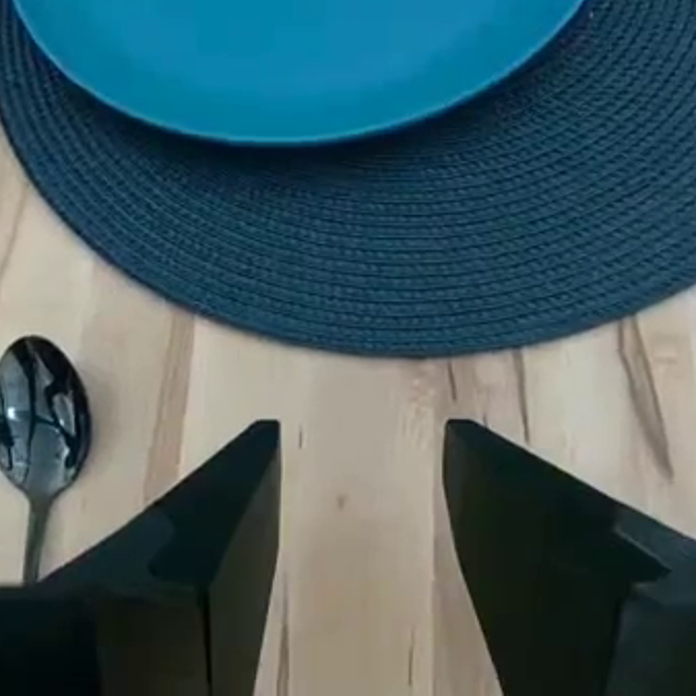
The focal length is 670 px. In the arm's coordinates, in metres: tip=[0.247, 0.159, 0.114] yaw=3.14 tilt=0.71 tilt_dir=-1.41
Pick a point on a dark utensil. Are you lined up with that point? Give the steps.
Dark utensil: pixel (38, 416)
Spot straight below the gripper: (374, 506)
Gap right in the picture ~ -0.112 m
Gap up in the picture ~ 0.029 m
Picture right, in the arm's axes = (cos(yaw), sin(yaw)) = (cos(3.14), sin(3.14)) = (-1.000, 0.002)
Picture up, in the arm's axes = (-sin(yaw), cos(yaw)) = (-0.002, -1.000)
Move = gap right * picture right + gap up * picture up = -0.112 * (-1.000, 0.002) + 0.029 * (-0.002, -1.000) = (0.112, -0.029) m
Goal = tip + move = (0.247, 0.159) + (0.112, -0.029) = (0.359, 0.130) m
Distance to move = sqrt(0.112**2 + (-0.029)**2) = 0.116 m
Lined up (within 0.02 m)? 0.116 >= 0.02, so no
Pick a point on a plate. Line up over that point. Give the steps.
Plate: pixel (244, 46)
Spot straight below the gripper: (374, 506)
Gap right in the picture ~ -0.048 m
Gap up in the picture ~ 0.190 m
Picture right, in the arm's axes = (cos(yaw), sin(yaw)) = (cos(3.14), sin(3.14)) = (-1.000, 0.002)
Picture up, in the arm's axes = (-sin(yaw), cos(yaw)) = (-0.002, -1.000)
Move = gap right * picture right + gap up * picture up = -0.048 * (-1.000, 0.002) + 0.190 * (-0.002, -1.000) = (0.048, -0.190) m
Goal = tip + move = (0.247, 0.159) + (0.048, -0.190) = (0.295, -0.031) m
Distance to move = sqrt(0.048**2 + (-0.190)**2) = 0.196 m
Lined up before moving (within 0.02 m)? 0.196 >= 0.02, so no
